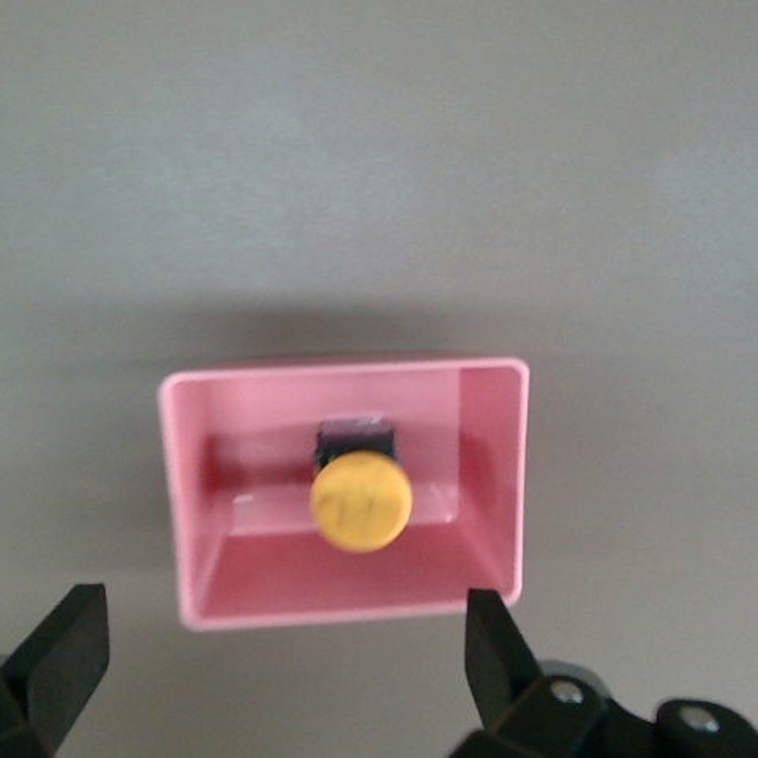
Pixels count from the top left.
Two boxes are each made to snugly fit one item, the pink bin at (256, 564) or the yellow button at (362, 493). Which box is made for the yellow button at (362, 493), the smaller box or the bigger box?
=> the smaller box
If you resized a life-size image of the yellow button at (362, 493) to match the actual dimensions of the pink bin at (256, 564), would you be shrinking it?
=> no
Between the pink bin at (256, 564) and the image centre, which has the smaller pixel x-coordinate, the object or the centre?
=> the object
